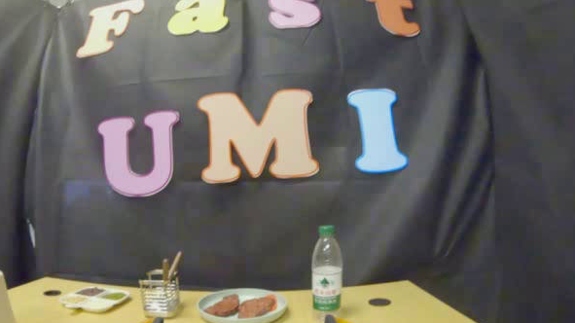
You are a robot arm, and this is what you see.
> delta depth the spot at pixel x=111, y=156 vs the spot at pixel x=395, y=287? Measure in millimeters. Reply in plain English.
255 millimetres farther.
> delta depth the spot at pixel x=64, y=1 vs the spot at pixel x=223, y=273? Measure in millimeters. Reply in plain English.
192 millimetres farther.
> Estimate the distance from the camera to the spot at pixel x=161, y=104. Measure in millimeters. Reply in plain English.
Approximately 1062 millimetres.
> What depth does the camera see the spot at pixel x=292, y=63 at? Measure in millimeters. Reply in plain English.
Approximately 1067 millimetres.
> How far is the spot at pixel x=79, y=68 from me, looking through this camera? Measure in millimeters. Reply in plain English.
Roughly 1085 millimetres from the viewpoint.
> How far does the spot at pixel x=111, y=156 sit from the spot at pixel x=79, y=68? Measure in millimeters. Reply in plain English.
It comes to 494 millimetres.
